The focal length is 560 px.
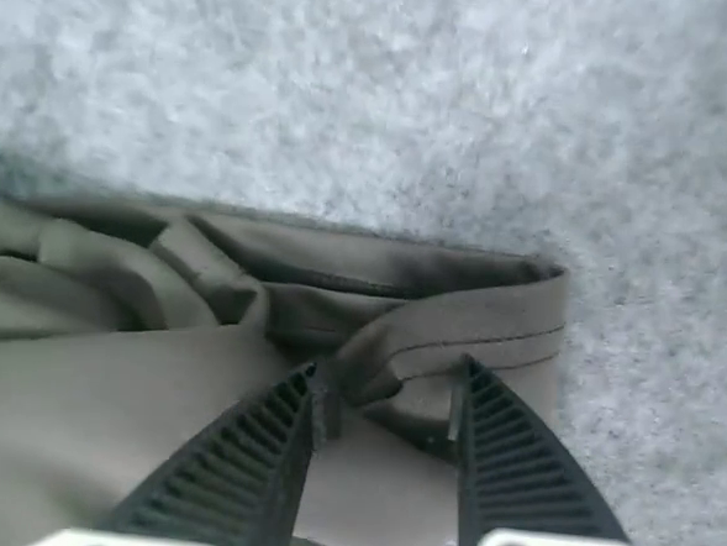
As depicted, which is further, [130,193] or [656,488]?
[656,488]

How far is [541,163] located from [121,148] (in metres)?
0.098

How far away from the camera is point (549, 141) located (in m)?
0.128

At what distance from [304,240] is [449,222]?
36 millimetres

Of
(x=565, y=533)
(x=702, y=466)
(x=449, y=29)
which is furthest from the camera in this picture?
(x=702, y=466)

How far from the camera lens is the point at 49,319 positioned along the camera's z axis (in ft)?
0.401

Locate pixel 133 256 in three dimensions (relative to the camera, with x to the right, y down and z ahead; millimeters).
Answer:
(-52, -4, 127)

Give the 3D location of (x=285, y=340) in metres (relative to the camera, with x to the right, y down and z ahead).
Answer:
(-0.019, 0.017, 0.138)

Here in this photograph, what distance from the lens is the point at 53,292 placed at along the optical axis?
4.91 inches

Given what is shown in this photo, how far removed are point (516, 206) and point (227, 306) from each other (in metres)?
0.073

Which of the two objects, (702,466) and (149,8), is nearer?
(149,8)

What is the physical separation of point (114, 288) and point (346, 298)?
0.175 ft

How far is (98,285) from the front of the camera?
5.13 inches

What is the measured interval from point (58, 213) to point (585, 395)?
0.144 m

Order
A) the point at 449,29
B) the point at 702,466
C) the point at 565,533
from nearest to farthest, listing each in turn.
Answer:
the point at 565,533 → the point at 449,29 → the point at 702,466

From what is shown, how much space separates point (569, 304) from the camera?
0.469ft

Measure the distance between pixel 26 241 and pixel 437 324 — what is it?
0.095 metres

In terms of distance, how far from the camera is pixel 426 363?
0.131m

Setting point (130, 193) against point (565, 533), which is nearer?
point (565, 533)

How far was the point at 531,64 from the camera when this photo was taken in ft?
0.400

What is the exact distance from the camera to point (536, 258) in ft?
0.455

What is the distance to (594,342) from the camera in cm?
14.7

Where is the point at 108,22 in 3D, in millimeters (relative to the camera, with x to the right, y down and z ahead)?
(-55, -53, 122)
